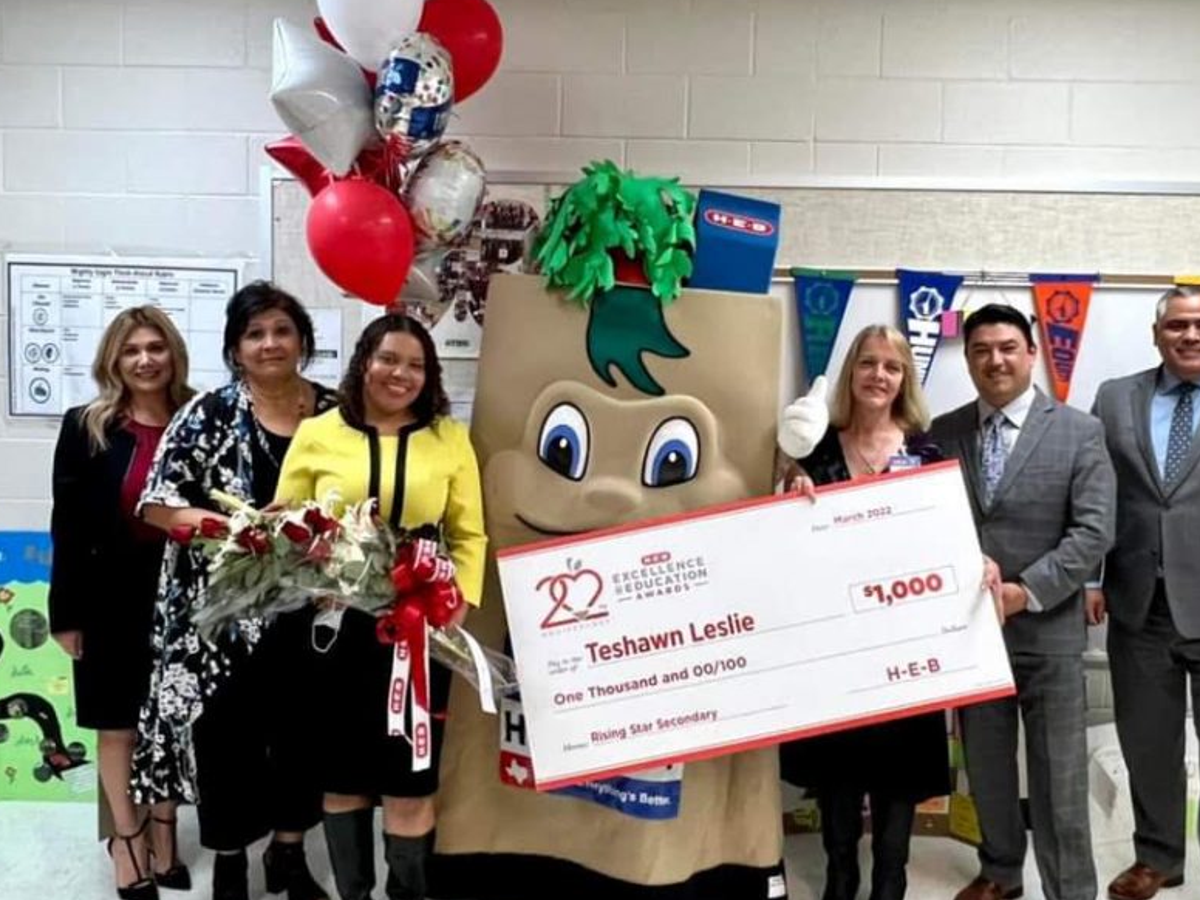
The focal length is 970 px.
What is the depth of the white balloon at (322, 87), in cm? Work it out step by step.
Endpoints: (272, 32), (373, 137)
Actual size: about 31.4 cm
Size in the image = sqrt((373 - 272)^2 + (137 - 32)^2) = 146 px
Depth = focal length * actual size / size in the image = 970 * 31.4 / 146 = 208.6 cm
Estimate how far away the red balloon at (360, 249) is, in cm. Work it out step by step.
Endpoints: (363, 177), (363, 302)
Actual size: about 26.6 cm
Size in the image = 302 - 177 = 125 px
Depth = focal length * actual size / size in the image = 970 * 26.6 / 125 = 206.4 cm
